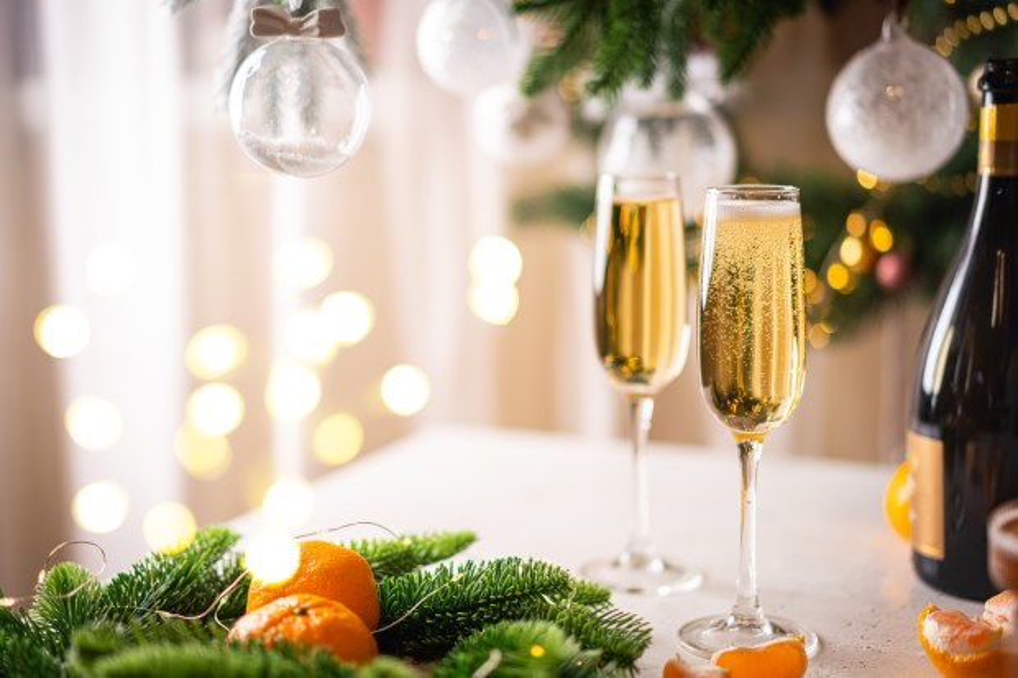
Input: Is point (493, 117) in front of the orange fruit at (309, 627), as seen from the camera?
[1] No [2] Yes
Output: 1
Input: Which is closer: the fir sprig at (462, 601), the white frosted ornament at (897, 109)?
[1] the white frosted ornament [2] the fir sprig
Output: 2
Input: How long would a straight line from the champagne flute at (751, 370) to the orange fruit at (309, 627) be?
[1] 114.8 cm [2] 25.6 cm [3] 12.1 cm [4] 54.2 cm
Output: 2
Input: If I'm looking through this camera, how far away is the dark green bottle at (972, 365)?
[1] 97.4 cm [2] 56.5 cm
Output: 1
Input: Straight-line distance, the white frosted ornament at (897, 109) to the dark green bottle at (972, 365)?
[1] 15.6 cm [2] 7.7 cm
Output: 1
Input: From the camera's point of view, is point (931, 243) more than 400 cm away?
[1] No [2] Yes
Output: 1
